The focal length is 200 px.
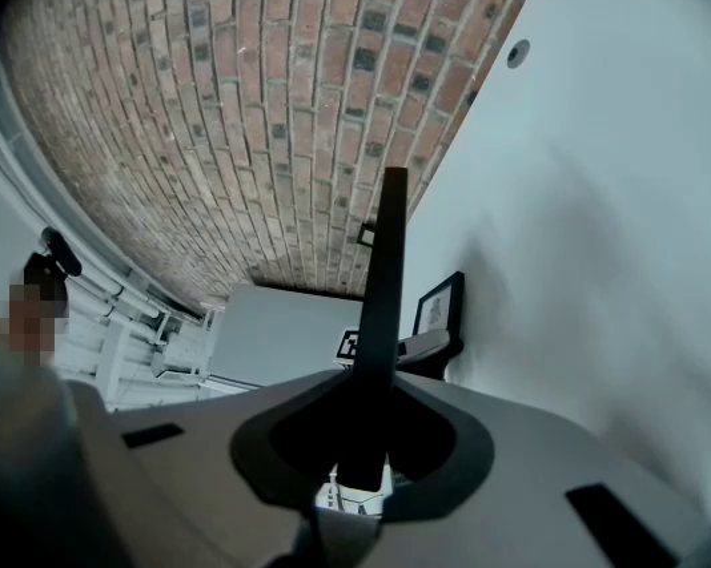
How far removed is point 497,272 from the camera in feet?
0.76

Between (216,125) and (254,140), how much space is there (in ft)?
0.38

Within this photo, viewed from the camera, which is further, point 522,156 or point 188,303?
point 188,303

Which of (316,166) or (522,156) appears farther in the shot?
(316,166)

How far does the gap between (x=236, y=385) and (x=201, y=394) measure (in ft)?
9.97

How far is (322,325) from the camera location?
1.03 m

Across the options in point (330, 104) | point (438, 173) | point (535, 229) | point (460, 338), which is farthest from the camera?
point (438, 173)

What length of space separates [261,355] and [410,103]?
3.591ft

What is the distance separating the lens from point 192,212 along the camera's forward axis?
0.67 m

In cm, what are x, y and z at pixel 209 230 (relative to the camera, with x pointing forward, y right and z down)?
(77.1, -64.1, -22.6)

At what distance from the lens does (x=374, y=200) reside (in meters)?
0.58

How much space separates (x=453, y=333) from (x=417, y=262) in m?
0.28

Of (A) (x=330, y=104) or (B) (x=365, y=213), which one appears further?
(B) (x=365, y=213)

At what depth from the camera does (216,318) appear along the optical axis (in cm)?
155.8

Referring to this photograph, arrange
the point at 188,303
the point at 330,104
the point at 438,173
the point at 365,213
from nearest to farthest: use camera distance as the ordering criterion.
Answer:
the point at 330,104, the point at 438,173, the point at 365,213, the point at 188,303

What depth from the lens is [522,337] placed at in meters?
0.18

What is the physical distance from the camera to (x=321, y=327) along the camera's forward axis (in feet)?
3.37

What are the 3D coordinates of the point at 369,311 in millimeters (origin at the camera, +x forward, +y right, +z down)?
(97, 7, 14)

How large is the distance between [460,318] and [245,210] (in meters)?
0.74

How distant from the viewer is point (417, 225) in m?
0.56

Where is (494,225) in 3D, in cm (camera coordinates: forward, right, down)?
(24.4, 19.8, -8.4)

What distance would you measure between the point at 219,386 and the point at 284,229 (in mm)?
789

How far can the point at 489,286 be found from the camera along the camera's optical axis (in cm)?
24.6
